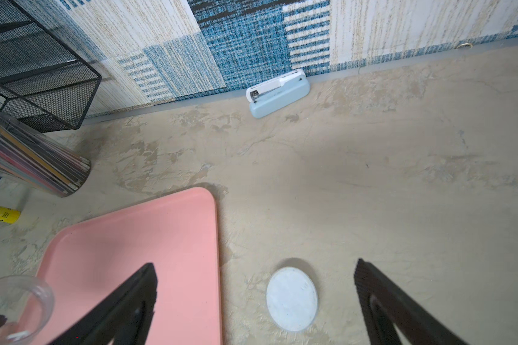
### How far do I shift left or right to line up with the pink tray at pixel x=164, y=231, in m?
Left by 0.139m

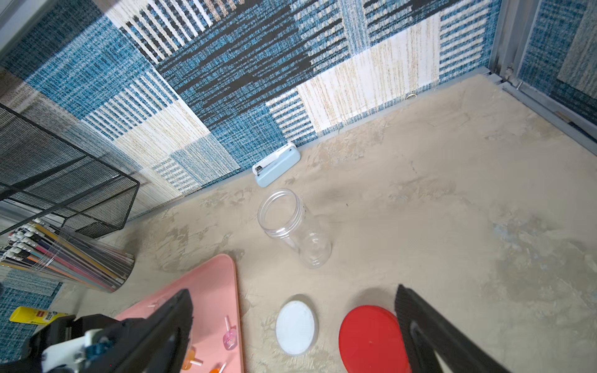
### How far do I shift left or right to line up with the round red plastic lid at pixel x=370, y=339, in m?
Right by 0.074m

